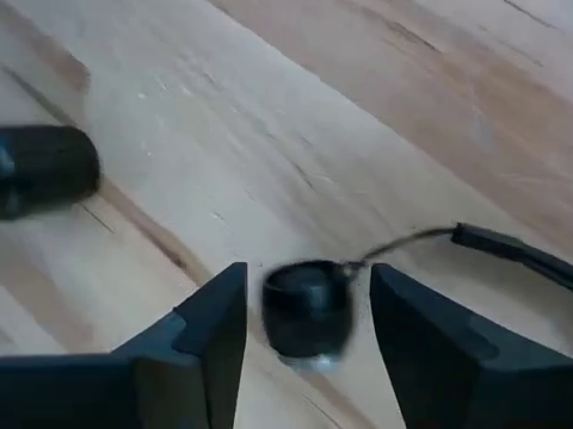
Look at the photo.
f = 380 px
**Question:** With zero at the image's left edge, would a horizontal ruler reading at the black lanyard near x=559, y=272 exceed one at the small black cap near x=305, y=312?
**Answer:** yes

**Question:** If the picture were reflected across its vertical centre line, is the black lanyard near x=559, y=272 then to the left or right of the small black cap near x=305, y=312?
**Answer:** left

